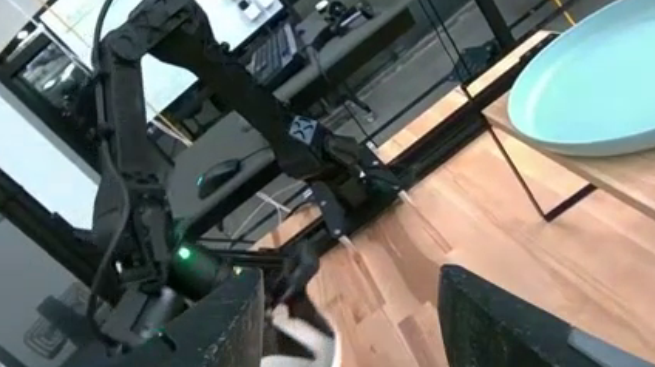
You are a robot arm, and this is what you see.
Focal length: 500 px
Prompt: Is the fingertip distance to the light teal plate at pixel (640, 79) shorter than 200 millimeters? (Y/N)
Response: N

